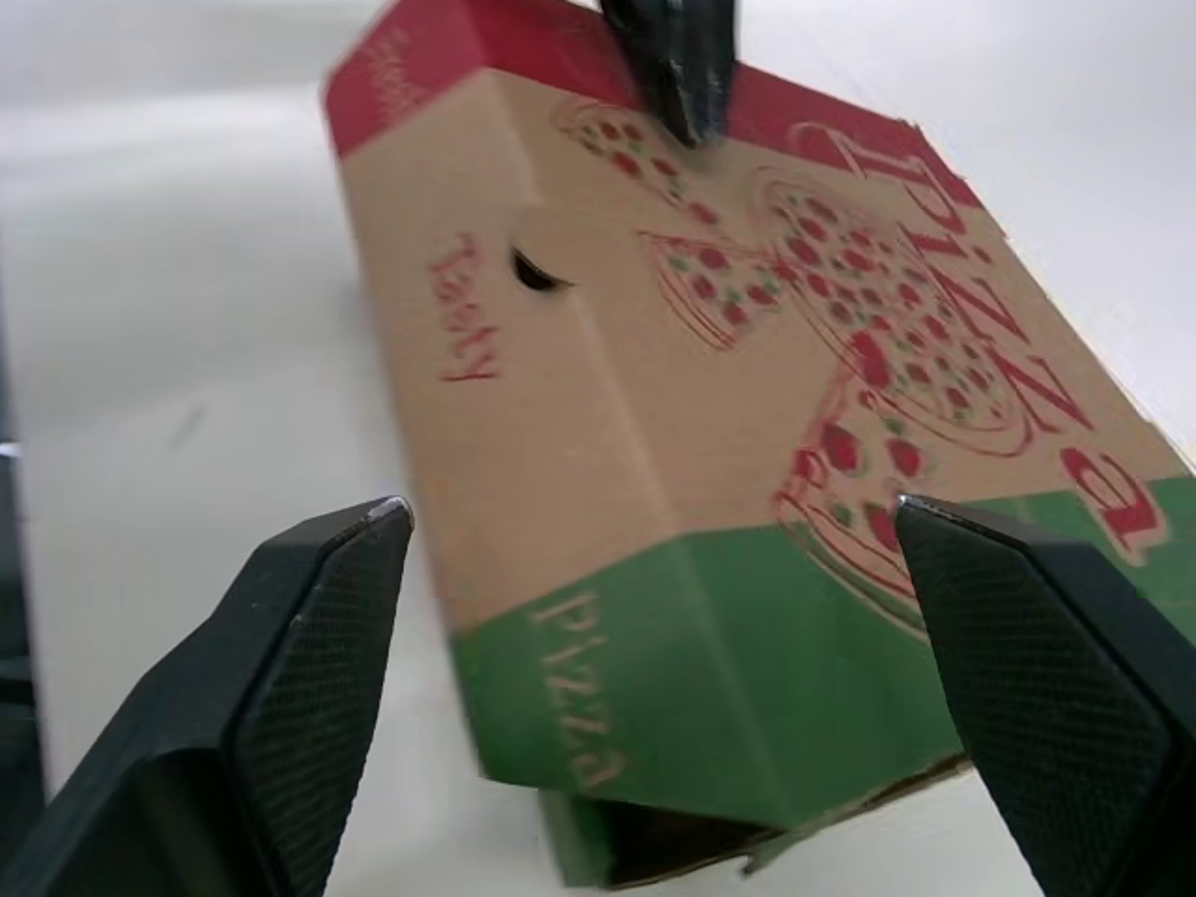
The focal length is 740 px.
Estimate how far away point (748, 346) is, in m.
0.156
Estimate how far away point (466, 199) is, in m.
0.157
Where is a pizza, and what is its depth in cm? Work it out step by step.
Pixel: (853, 275)
Edge pixels: (773, 178), (1002, 454)
Size in pixels = sqrt((1002 - 773)^2 + (454 - 178)^2) = 359 px
Real size: about 9.8 cm
Depth = focal length * real size / size in pixels = 740 * 9.8 / 359 = 20.2 cm
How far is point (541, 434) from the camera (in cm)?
12.9
